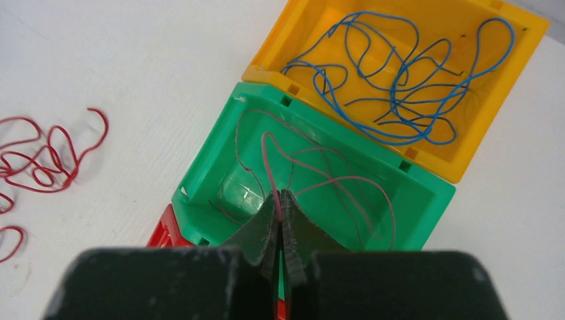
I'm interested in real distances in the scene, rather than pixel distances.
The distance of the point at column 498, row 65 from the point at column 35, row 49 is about 44 centimeters.
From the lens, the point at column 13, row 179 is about 30 centimeters away.
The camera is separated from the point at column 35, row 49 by 31 centimeters.
